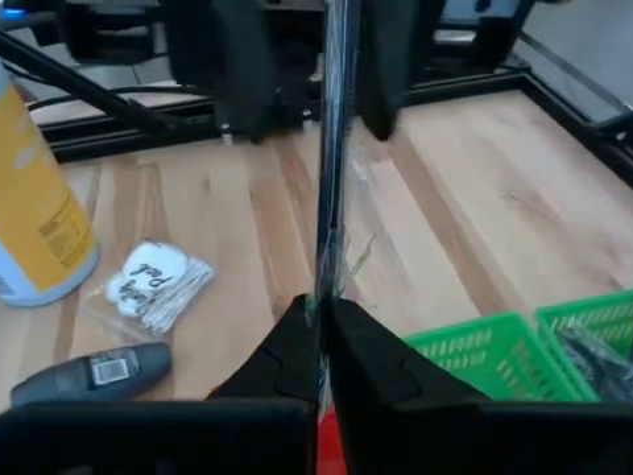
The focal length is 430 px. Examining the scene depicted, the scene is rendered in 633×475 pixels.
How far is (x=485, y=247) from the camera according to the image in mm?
429

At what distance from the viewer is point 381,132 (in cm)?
12.7

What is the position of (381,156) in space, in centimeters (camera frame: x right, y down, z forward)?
(7.8, -9.9, 53.0)

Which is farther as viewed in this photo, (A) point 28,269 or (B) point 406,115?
(B) point 406,115

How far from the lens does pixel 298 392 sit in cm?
6.0

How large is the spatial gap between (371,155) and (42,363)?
410mm

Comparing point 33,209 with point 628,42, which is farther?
point 628,42

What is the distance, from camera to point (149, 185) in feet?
1.649

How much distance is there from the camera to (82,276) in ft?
1.303

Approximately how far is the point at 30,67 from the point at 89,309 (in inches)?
10.99

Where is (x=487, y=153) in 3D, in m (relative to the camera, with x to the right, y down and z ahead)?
(0.204, -0.100, 0.529)

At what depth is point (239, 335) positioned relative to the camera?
36.5 cm

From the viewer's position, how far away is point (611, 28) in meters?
2.885

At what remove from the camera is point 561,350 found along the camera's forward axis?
0.966 feet

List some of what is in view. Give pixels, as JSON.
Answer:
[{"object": "slim silver-grey tube", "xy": [326, 172]}]

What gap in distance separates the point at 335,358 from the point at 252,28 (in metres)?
0.086

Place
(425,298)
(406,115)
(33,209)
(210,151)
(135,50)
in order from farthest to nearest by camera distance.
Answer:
(406,115), (210,151), (425,298), (33,209), (135,50)

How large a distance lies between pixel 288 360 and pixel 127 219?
44.7cm
